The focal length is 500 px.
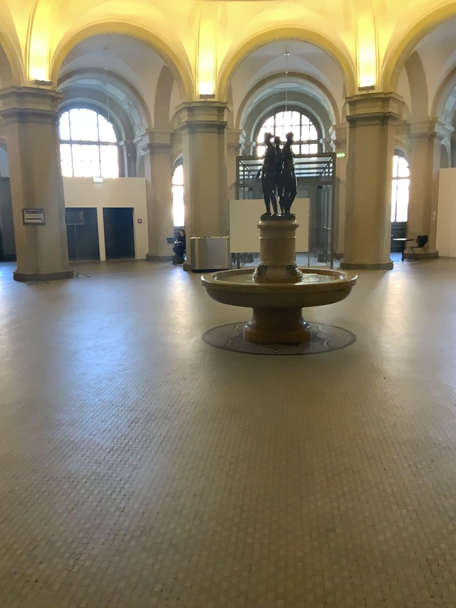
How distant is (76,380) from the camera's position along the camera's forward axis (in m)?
4.80

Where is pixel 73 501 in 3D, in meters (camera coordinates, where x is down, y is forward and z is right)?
(1.12, 2.76, -0.84)

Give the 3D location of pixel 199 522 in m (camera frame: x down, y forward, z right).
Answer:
(1.13, 2.54, -0.14)

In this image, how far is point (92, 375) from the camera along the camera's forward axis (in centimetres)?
494

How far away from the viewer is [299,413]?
3.96 m

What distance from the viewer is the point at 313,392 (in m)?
4.43

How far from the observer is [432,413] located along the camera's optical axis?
3.95 metres

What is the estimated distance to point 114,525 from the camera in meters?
2.54

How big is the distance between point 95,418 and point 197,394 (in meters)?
0.91

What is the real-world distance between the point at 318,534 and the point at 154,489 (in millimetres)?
957

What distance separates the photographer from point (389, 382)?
4.64 m

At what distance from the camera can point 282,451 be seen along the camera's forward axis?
3318 mm

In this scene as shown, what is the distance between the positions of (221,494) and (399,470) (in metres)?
1.11

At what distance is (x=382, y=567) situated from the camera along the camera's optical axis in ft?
7.25

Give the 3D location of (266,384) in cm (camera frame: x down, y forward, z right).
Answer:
(80, 462, 36)

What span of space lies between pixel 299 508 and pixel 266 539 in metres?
0.32

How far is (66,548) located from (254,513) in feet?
3.05
